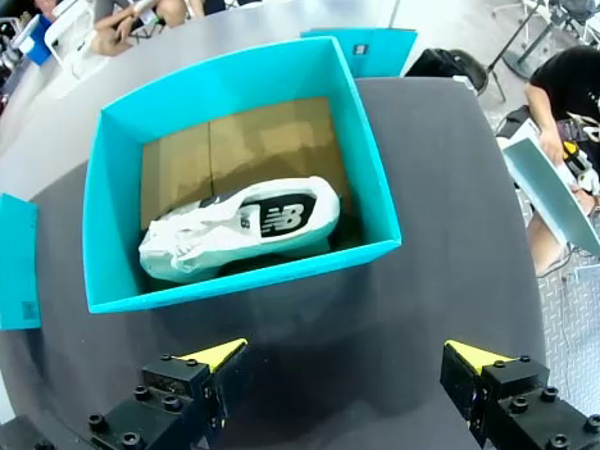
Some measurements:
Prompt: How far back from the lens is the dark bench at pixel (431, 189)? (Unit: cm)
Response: roughly 39.6 cm

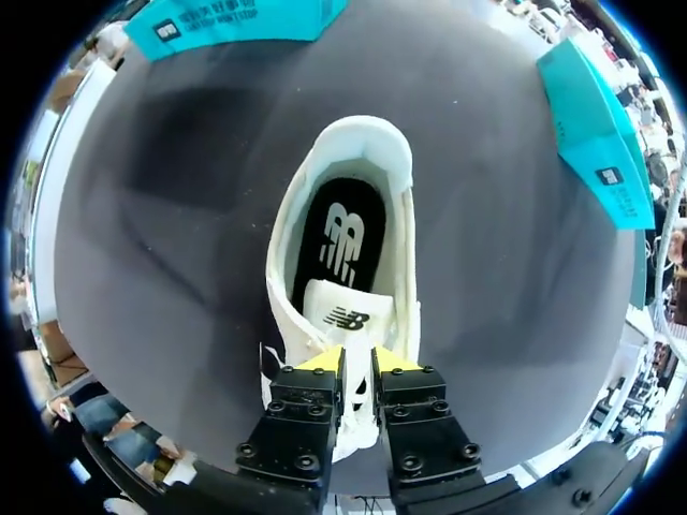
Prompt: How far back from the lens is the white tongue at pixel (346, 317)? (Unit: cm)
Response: roughly 11.2 cm

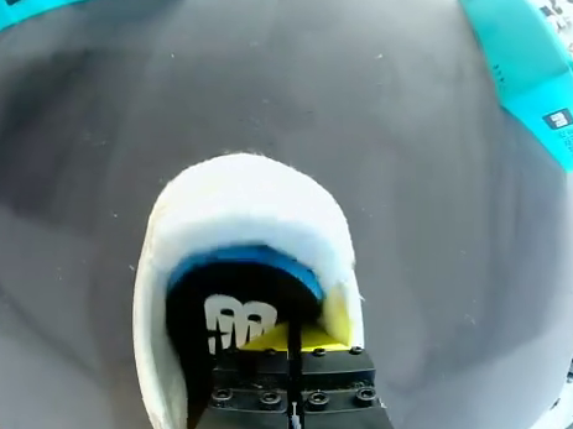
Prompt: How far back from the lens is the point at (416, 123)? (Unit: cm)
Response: roughly 20.5 cm

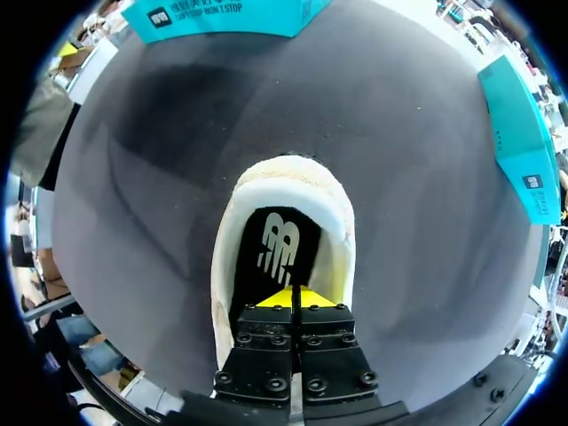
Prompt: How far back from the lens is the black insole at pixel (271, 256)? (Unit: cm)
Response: roughly 13.5 cm

